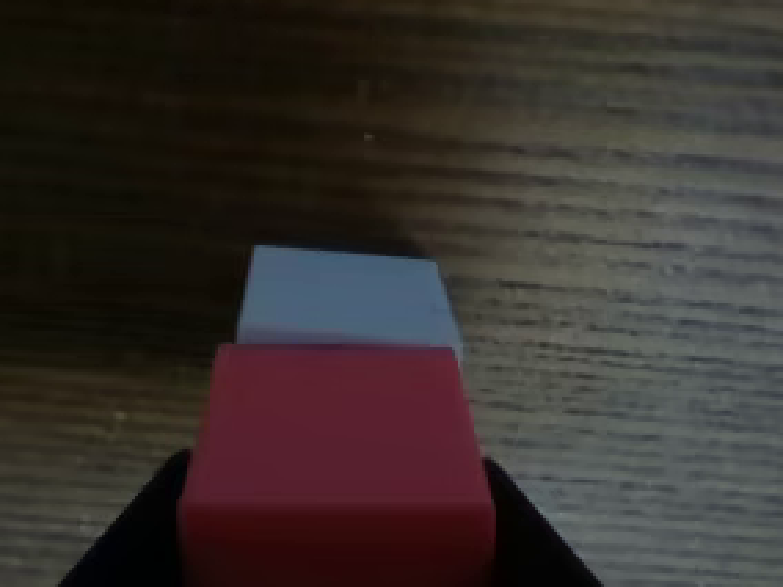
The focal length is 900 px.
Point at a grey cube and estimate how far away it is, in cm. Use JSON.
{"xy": [348, 301], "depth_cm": 11.3}
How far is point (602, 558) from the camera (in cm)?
14.0
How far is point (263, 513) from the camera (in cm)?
7.5
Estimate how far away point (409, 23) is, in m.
0.12
